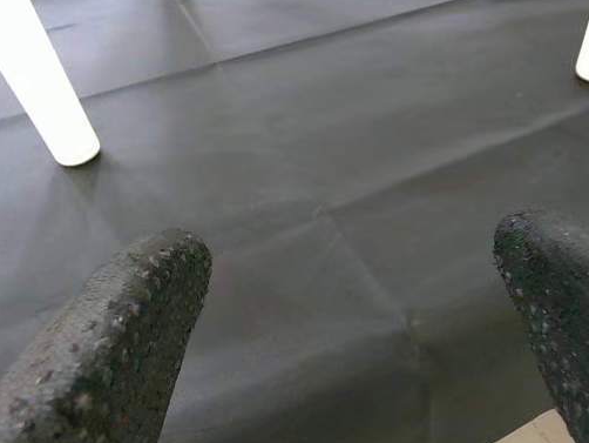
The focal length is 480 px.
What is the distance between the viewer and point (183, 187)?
25.2 centimetres

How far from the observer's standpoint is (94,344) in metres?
0.063

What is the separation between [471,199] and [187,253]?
0.163 metres

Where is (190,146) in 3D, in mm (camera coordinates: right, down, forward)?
(-60, -44, 282)

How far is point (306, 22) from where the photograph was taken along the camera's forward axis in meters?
0.412

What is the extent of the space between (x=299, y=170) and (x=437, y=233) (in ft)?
0.268

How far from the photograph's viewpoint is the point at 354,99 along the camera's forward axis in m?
0.303

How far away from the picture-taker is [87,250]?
0.223 metres

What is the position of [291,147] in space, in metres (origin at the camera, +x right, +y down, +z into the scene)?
(-0.001, -0.042, 0.269)

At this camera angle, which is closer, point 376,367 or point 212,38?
point 376,367

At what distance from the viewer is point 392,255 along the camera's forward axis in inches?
7.83

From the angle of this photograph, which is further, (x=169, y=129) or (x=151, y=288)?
(x=169, y=129)

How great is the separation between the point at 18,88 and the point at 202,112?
105 millimetres

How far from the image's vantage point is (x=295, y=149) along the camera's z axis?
26.7cm

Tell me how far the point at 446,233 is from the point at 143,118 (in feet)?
0.690

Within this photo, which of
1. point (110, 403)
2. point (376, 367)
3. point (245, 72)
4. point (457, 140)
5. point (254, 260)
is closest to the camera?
point (110, 403)

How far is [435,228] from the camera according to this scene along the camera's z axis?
0.678 feet

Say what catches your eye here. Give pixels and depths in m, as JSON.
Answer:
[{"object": "leg", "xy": [24, 60], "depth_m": 0.222}]
